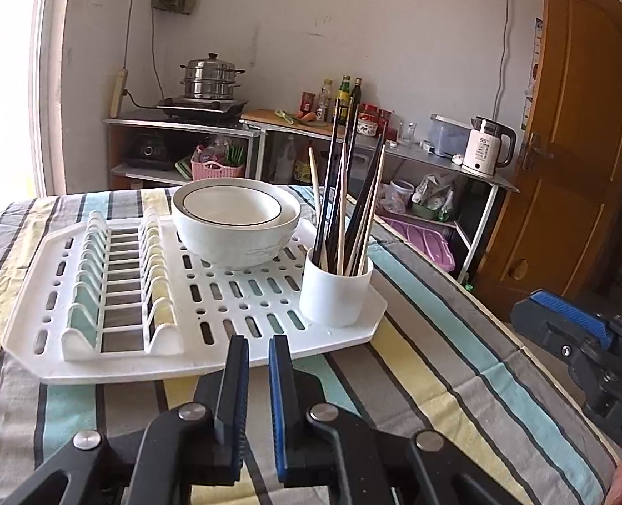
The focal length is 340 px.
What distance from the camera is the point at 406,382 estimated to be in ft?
1.004

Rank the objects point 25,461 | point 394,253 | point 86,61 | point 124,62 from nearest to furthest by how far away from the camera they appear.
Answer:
point 25,461 < point 394,253 < point 86,61 < point 124,62

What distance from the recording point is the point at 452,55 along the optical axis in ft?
4.708

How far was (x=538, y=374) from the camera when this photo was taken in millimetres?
341

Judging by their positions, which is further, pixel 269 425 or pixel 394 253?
pixel 394 253

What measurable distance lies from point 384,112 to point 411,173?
0.354 metres

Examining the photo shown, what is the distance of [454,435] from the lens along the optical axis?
25.6 cm

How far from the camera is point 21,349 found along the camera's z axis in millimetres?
206

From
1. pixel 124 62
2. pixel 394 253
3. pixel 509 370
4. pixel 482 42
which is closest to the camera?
pixel 509 370

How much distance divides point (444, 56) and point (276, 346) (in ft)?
6.005

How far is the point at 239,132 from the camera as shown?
1258 mm

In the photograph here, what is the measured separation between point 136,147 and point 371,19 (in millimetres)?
1349

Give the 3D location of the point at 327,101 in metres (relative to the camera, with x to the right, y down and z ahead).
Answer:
(0.100, -0.757, 1.599)

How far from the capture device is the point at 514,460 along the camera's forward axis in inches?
9.14

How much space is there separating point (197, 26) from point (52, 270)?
171.4 cm

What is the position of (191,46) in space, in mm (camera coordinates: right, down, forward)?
(-601, -1124, 1516)

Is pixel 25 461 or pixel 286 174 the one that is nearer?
pixel 25 461

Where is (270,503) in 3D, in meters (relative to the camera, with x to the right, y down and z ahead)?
(-0.021, 0.166, 0.181)

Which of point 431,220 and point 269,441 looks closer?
point 269,441

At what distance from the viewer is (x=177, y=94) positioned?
1.634 m

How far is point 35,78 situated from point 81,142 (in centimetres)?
37.5

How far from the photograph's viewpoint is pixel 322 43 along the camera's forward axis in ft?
4.918

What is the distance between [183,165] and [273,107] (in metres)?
0.572
